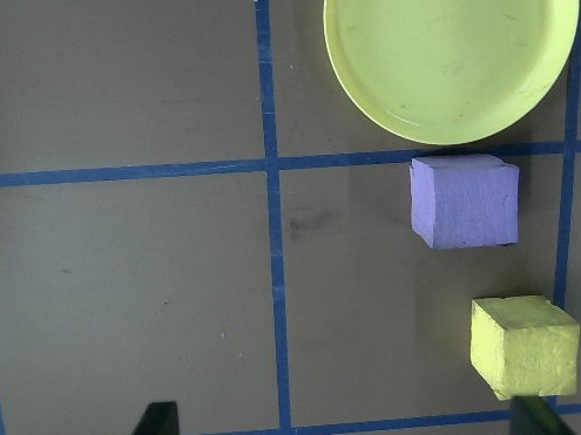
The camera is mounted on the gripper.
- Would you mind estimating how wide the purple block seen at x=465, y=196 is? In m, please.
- That'd be about 0.076 meters.
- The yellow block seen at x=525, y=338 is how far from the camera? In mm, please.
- The camera is 407 millimeters from the yellow block seen at x=525, y=338.
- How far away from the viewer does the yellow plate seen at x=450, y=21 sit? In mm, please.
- 405 millimeters or so.
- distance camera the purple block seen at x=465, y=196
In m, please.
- It's 0.379 meters away.
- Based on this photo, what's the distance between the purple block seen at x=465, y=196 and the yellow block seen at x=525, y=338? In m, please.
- Best guess: 0.122 meters.
